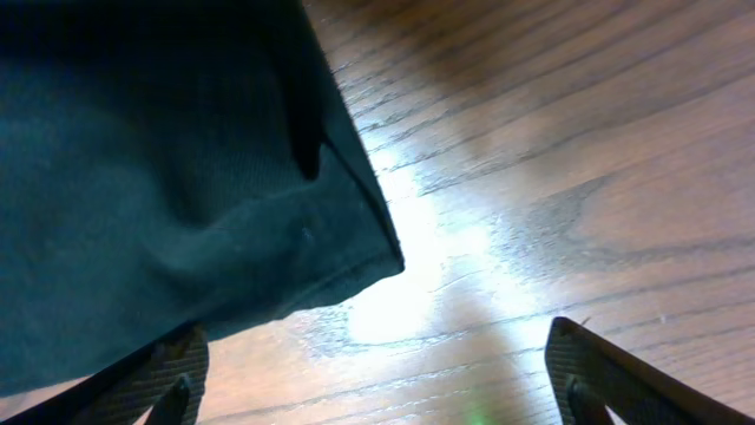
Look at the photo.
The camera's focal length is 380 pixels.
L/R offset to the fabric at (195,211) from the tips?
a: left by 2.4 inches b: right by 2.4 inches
a

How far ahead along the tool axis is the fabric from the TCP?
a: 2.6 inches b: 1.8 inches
b

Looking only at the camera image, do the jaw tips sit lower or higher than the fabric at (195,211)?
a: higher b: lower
b

